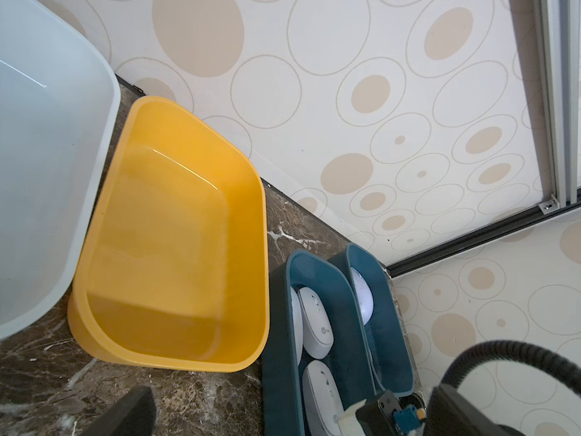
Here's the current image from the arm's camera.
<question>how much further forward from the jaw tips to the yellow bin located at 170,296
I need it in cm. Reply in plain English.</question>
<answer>Something like 15.8 centimetres.</answer>
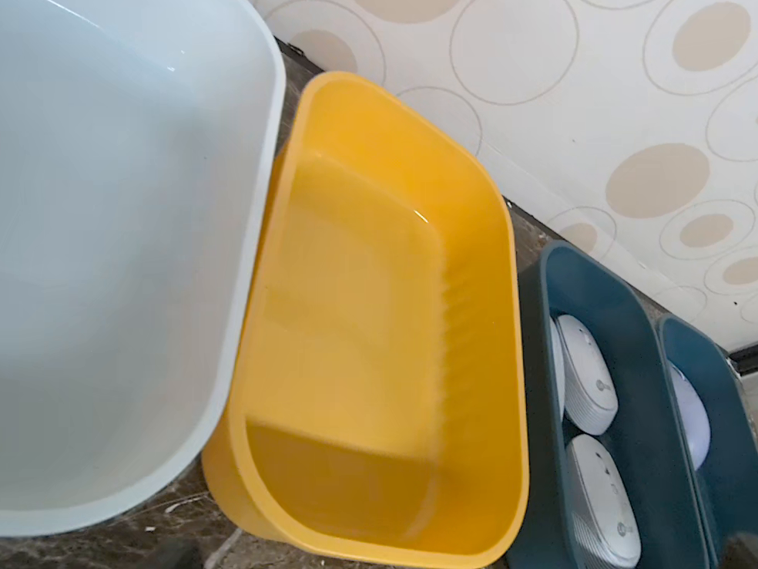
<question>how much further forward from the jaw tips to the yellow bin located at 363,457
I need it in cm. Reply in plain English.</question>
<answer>Something like 14.7 centimetres.</answer>
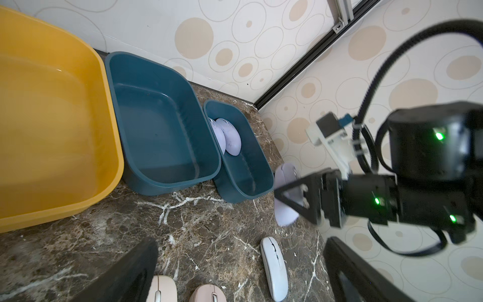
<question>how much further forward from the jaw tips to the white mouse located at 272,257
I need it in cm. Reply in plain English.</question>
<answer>Something like 16.4 centimetres.</answer>
